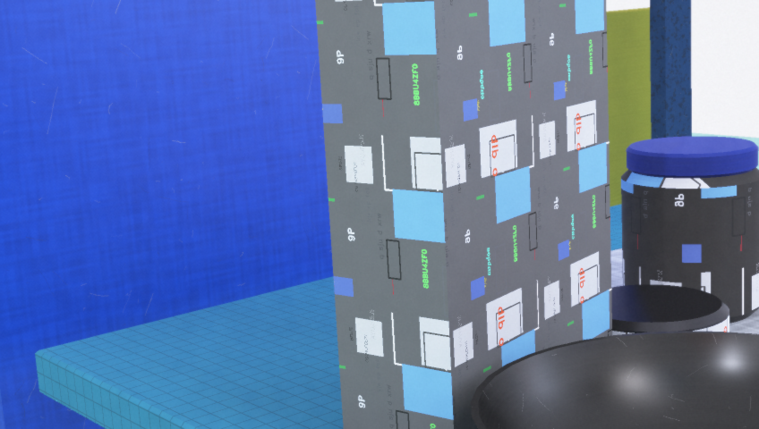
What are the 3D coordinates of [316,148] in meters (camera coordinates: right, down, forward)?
(-0.050, -0.052, 0.923)

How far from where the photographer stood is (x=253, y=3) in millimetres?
871

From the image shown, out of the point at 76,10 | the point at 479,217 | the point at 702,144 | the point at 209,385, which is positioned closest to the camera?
the point at 479,217

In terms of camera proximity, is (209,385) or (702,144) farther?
(702,144)

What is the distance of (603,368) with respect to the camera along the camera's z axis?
21.23 inches

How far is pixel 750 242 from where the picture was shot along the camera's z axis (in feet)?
2.330

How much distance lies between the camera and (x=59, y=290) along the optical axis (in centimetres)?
79.8

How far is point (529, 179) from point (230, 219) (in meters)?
0.388

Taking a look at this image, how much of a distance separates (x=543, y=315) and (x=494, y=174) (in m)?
0.085

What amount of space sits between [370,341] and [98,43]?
0.375 metres

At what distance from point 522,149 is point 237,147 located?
0.387m

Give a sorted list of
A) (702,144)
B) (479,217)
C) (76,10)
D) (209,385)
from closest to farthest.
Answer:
(479,217)
(209,385)
(702,144)
(76,10)

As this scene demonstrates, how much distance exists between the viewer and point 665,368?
0.542 m

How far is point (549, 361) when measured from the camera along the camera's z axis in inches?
20.82

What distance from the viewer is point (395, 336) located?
20.14 inches

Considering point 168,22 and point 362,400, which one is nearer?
point 362,400

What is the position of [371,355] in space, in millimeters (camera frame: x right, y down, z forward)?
(-3, 63, 522)

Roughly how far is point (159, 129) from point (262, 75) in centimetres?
9.6

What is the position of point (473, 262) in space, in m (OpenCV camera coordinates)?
(0.041, 0.021, 0.504)

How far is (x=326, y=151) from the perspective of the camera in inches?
20.28

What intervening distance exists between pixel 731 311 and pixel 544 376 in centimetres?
23.4

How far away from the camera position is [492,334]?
0.521 meters
